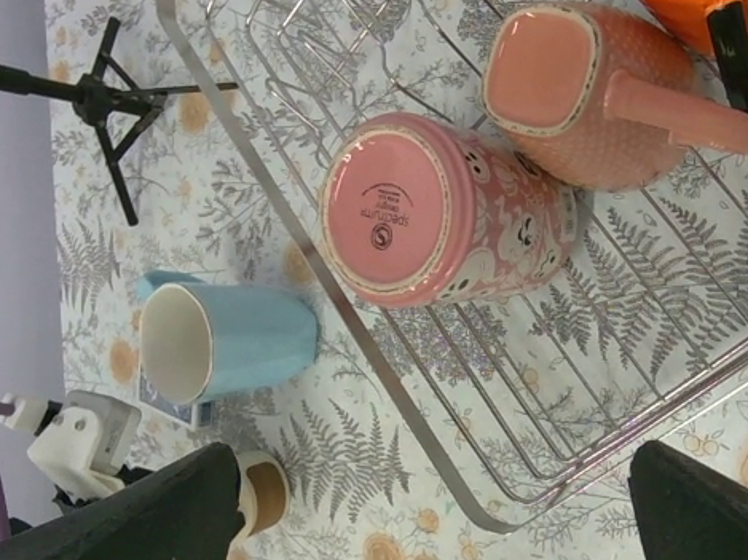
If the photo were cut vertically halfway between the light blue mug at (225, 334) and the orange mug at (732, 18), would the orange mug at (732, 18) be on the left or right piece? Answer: Right.
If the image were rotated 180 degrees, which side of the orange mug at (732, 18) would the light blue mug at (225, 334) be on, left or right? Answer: Right.
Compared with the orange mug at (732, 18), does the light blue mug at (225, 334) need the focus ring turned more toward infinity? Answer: Yes.
